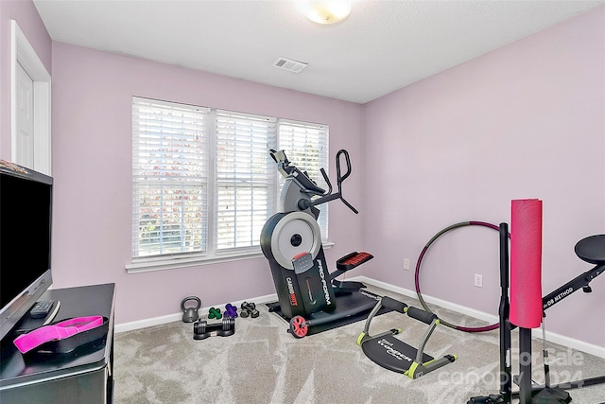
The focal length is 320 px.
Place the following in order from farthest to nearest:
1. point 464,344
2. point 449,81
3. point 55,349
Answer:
point 449,81 > point 464,344 > point 55,349

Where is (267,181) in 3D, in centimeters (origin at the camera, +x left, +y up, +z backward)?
(40, 24, -366)

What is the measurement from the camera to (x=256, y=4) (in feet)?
7.15

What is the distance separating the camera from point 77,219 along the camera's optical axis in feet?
8.84

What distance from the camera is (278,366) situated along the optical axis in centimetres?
221

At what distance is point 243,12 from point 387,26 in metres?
1.08

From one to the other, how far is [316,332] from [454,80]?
9.13ft

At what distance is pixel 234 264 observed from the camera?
342cm

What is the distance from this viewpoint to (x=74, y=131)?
2.69m

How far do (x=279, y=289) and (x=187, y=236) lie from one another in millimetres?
1074

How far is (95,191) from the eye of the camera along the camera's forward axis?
2.77 metres

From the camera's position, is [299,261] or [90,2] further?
[299,261]

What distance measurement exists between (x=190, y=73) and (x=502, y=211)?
3225 millimetres

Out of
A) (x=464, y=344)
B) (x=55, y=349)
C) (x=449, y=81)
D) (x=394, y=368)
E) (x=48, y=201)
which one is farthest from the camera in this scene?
(x=449, y=81)

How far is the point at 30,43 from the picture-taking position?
207 centimetres

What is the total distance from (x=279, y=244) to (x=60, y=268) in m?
1.81

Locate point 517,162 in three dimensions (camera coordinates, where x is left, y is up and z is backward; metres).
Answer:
(-1.85, 0.34, -2.75)

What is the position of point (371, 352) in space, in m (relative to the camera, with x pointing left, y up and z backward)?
(-0.52, -1.11, -2.37)

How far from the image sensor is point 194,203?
3.22 meters

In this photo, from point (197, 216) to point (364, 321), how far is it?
1.92 meters

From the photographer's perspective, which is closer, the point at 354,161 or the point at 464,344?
the point at 464,344

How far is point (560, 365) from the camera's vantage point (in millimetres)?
2193
